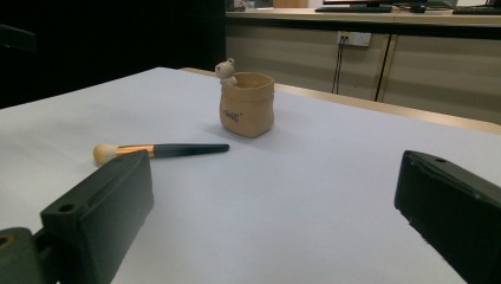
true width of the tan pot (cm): 7.6
